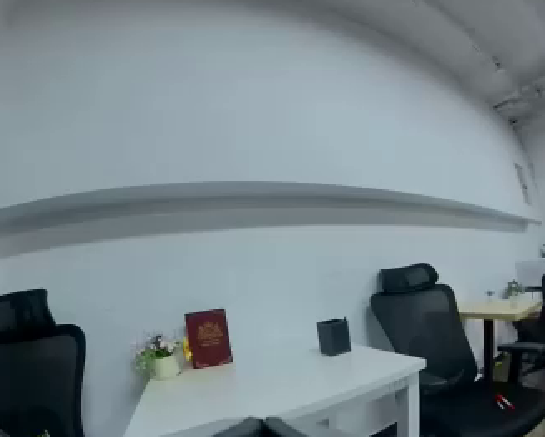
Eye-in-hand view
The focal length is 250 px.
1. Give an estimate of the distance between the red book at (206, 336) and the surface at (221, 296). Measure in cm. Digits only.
19
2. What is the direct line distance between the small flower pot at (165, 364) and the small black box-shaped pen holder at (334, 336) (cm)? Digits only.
61
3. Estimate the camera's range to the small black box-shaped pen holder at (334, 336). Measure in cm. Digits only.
78
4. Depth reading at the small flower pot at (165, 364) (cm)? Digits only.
73
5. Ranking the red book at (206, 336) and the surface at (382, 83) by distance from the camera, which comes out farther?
surface at (382, 83)
